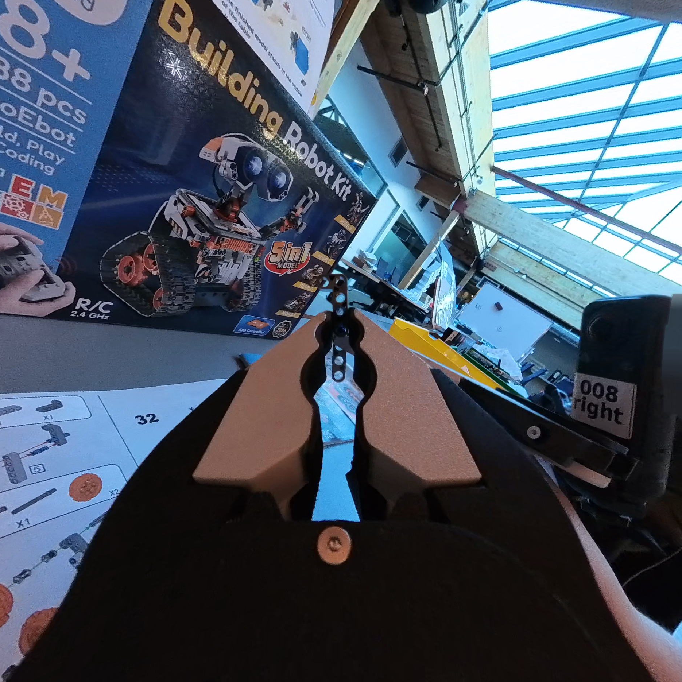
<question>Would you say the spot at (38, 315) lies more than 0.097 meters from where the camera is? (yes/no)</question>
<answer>Yes</answer>
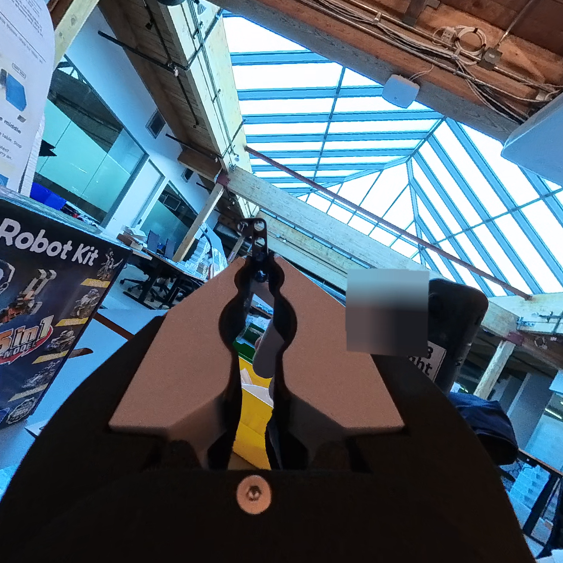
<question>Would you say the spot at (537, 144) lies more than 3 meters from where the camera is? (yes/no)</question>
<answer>No</answer>
